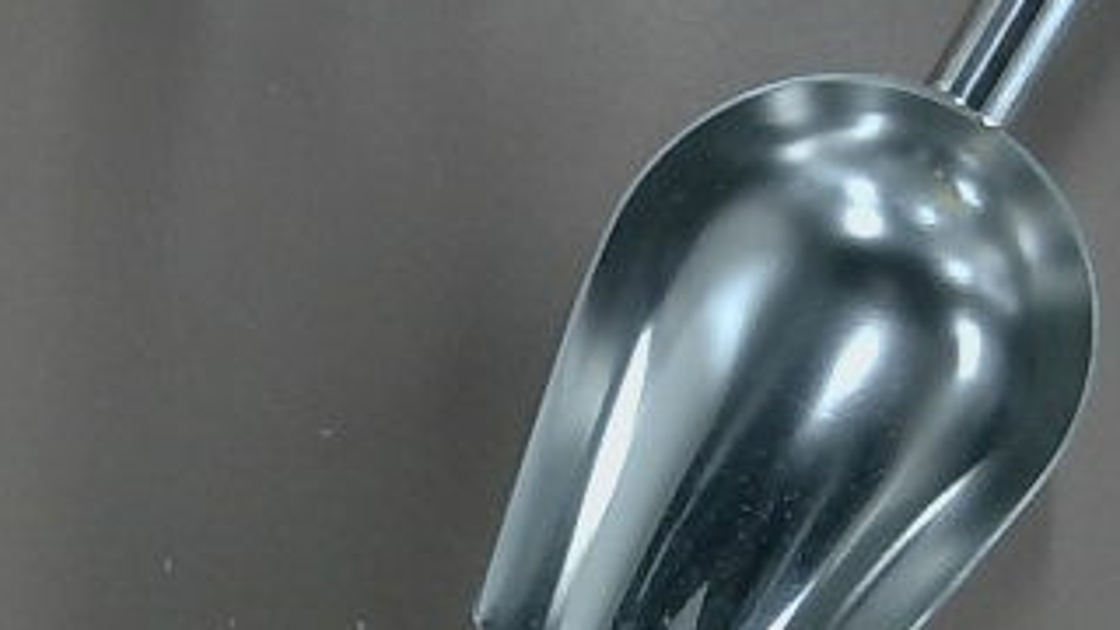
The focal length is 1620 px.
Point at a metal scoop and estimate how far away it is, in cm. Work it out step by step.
Pixel: (820, 376)
Edges: (695, 126), (1094, 296)
Size in pixels = √((1094 - 695)² + (296 - 126)²) = 434 px
True size ≈ 8.2 cm
Distance = focal length × true size / size in pixels = 1620 × 8.2 / 434 = 30.6 cm
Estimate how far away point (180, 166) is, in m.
0.35
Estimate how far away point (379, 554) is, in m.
0.34
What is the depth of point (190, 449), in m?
0.35
